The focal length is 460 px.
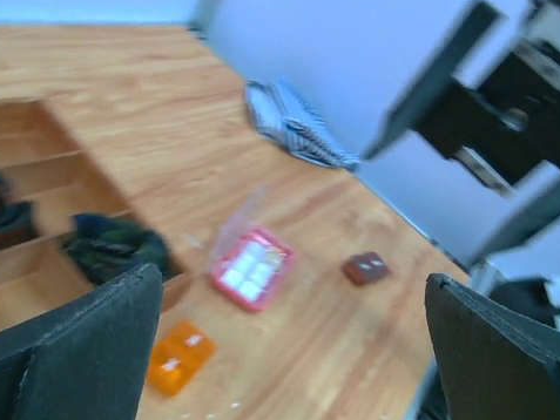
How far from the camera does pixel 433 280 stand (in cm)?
13.6

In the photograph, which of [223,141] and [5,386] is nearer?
[5,386]

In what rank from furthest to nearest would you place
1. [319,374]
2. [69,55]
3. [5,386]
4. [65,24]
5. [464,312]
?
[65,24] > [69,55] > [319,374] > [464,312] > [5,386]

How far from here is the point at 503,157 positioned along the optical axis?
1.059 ft

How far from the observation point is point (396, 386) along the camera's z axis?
501 mm

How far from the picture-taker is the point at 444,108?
0.329m

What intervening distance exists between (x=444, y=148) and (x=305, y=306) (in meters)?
0.258

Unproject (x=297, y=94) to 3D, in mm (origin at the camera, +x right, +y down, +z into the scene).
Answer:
(33, -216, 862)

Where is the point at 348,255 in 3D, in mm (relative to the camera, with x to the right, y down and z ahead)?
(94, 62, 628)

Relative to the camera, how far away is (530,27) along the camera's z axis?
0.947 ft

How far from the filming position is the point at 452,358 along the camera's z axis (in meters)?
0.118

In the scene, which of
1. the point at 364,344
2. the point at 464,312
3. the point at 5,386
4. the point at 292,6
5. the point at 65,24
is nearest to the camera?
the point at 5,386

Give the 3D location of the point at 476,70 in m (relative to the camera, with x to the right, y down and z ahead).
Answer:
(0.316, -0.225, 0.733)

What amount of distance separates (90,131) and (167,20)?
1.450 ft

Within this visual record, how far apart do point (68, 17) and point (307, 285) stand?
1.848ft

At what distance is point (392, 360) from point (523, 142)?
1.030 ft

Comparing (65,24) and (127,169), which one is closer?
(127,169)

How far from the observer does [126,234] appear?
1.242 ft

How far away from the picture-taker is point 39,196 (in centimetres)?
45.0

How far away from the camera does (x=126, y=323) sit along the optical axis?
120 millimetres

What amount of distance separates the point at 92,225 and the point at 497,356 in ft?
1.052

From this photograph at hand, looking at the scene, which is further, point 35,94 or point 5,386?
point 35,94

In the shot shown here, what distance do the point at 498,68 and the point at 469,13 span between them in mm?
46
